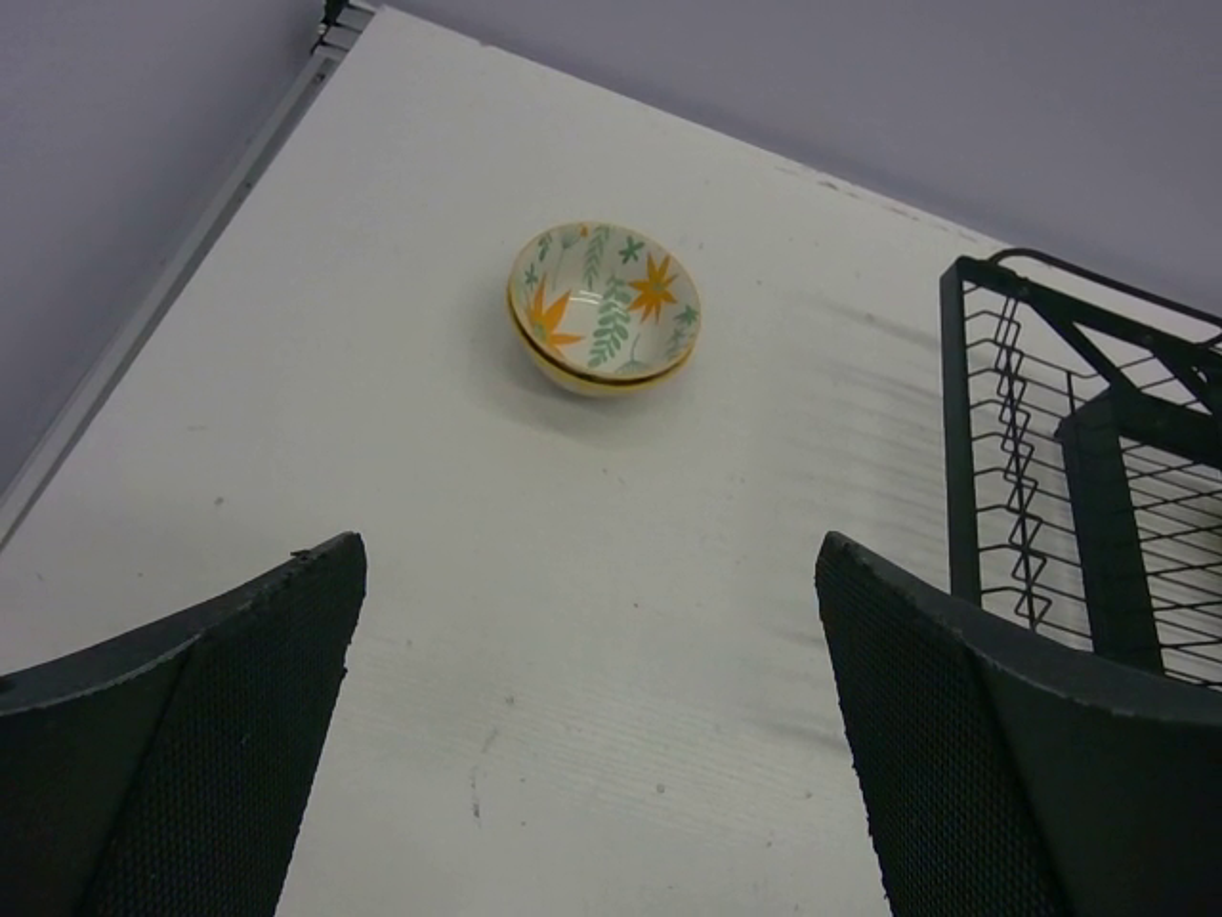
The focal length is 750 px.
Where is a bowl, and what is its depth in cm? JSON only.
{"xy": [604, 306], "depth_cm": 51.1}
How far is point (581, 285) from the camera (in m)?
0.51
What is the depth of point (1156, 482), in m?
0.59
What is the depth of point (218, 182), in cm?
52.2
